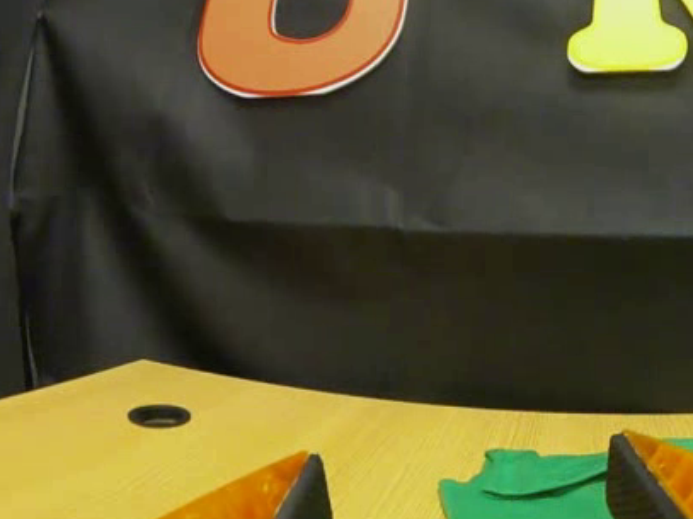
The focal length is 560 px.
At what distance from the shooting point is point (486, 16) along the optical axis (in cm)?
45.4

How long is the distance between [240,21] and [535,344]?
493 mm

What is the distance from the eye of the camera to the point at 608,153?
410mm

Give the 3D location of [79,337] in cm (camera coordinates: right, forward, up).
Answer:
(-35.8, 66.0, -12.2)

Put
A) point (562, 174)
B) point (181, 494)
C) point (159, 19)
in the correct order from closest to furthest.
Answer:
point (181, 494) → point (562, 174) → point (159, 19)

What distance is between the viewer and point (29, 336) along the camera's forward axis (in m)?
0.70

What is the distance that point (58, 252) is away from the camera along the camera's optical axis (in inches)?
26.00

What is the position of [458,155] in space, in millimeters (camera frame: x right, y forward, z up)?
(98, 464, 104)

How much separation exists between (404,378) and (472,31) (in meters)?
0.38

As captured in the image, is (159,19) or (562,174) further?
(159,19)

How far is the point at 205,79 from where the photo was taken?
0.58 metres

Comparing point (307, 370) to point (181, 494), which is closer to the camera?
point (181, 494)

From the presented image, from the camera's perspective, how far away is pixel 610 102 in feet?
1.34

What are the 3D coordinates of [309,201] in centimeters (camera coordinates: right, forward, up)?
(-3.7, 52.0, 6.2)

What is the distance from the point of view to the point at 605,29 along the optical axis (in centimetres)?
40.5

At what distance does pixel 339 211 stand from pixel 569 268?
0.711ft

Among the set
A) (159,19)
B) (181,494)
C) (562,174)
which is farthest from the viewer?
(159,19)

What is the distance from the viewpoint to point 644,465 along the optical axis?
0.370 feet

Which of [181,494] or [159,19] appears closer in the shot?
[181,494]

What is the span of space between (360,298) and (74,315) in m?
0.41

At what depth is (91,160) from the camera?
2.066 ft

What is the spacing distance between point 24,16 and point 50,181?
0.29 m

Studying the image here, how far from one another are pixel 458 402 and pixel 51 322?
0.55m
